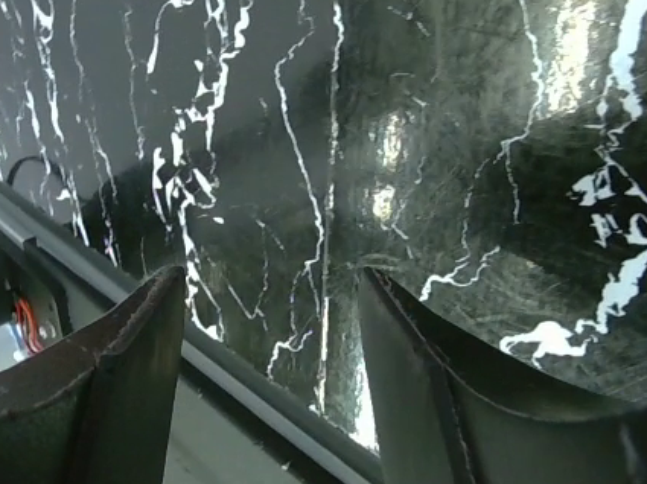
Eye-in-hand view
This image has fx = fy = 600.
Is the surface at (201, 283) more distant from the camera than 40cm? Answer yes or no. Answer: No.
closest to cam between the surface at (37, 273) and the surface at (110, 381)? Answer: The surface at (110, 381).
The surface at (232, 244) — depth? Measure in cm. Answer: Around 24.0cm.
